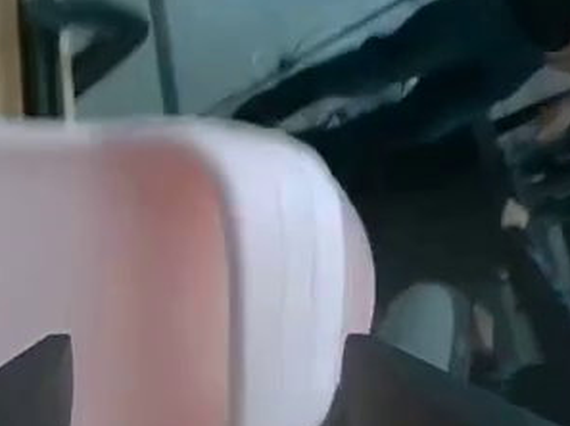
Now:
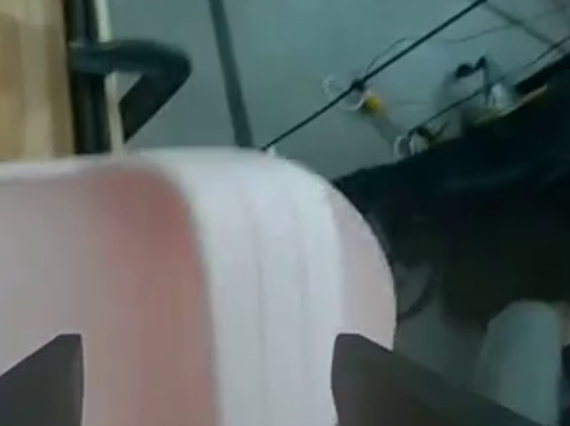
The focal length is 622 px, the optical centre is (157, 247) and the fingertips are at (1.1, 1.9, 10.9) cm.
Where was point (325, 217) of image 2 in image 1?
[334, 209]
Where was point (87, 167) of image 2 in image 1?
[106, 137]
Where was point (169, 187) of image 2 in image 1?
[199, 164]
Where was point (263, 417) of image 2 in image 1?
[272, 417]
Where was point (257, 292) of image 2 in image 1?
[280, 285]
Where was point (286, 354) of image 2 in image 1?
[298, 352]
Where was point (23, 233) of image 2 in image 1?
[23, 201]
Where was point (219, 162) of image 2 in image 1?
[249, 140]
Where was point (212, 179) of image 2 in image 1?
[244, 159]
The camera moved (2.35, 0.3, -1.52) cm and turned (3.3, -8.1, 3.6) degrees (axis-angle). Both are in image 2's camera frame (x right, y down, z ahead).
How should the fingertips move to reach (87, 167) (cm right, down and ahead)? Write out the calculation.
Match in image 1: (106, 137)
Lens distortion: small
Without the rotation = (106, 137) rotated by (-3.3, 8.1, -3.6) degrees = (188, 174)
Disparity in x = 188 − 87 = 101 px
Pixels from centre = 188 − 157 = 31 px
Depth = (focal length × move right − pixels from centre × move ahead) / disparity = (622 × 2.35 − 31 × (-1.52)) / 101 = (1461.7 − (-47.12)) / 101 = 1508.82 / 101 = 14.9 cm
Right of the camera = (x − centre x) × depth / focal length = (87 − 157) × 14.9 / 622 = -1.7 cm
Down from the camera = (y − centre y) × depth / focal length = (167 − 247) × 14.9 / 622 = -1.9 cm
Offset = (right, down, depth) − fingertips = (-1.7, -1.9, 14.9) − (1.1, 1.9, 10.9) = (-2.8, -3.8, 4.0) cm
Between the fingers? no
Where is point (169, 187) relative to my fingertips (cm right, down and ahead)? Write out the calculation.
Match in image 1: (199, 164)
Lens distortion: small
Without the rotation = (199, 164) rotated by (-3.3, 8.1, -3.6) degrees = (284, 194)
Disparity in x = 284 − 169 = 115 px
Pixels from centre = 284 − 157 = 127 px
Depth = (focal length × move right − pixels from centre × move ahead) / disparity = (622 × 2.35 − 127 × (-1.52)) / 115 = (1461.7 − (-193.04)) / 115 = 1654.74 / 115 = 14.4 cm
Right of the camera = (x − centre x) × depth / focal length = (169 − 157) × 14.4 / 622 = 0.3 cm
Down from the camera = (y − centre y) × depth / focal length = (187 − 247) × 14.4 / 622 = -1.4 cm
Offset = (right, down, depth) − fingertips = (0.3, -1.4, 14.4) − (1.1, 1.9, 10.9) = (-0.8, -3.3, 3.5) cm
Between the fingers? no
